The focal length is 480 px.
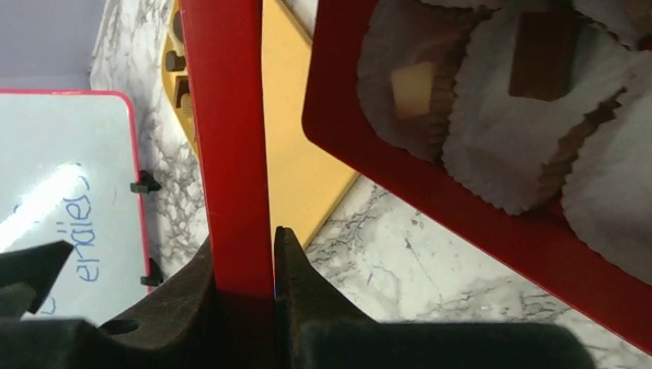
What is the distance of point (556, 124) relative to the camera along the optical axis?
206 mm

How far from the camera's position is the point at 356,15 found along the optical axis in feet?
0.848

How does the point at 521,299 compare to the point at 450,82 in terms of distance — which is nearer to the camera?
the point at 450,82

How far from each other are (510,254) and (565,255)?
2.5 centimetres

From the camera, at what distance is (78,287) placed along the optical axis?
0.724 meters

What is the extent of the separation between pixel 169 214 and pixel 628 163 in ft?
1.892

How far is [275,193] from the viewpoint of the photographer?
1.379 feet

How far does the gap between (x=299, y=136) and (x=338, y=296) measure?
0.966 ft

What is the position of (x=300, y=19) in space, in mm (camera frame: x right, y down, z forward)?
(-20, -124, 353)

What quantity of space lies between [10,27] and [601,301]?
89.4 centimetres

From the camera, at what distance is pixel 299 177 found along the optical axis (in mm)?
388

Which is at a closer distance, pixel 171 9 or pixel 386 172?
pixel 386 172

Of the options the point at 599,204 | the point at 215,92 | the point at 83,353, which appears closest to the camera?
the point at 83,353

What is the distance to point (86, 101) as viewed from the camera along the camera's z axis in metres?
0.621

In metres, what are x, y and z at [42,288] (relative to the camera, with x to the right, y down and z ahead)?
(-0.242, 0.089, 0.383)

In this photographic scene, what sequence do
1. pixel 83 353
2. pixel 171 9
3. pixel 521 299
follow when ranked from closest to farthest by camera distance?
pixel 83 353, pixel 521 299, pixel 171 9

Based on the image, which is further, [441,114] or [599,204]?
[441,114]

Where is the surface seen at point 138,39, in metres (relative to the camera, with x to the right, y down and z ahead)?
(-0.265, -0.204, 0.642)

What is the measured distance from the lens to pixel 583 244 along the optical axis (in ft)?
0.686

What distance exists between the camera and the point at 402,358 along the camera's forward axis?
3.3 centimetres

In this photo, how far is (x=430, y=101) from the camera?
0.809ft

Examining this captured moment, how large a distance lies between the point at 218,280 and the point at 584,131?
0.162m

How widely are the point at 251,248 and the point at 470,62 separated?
0.176 meters
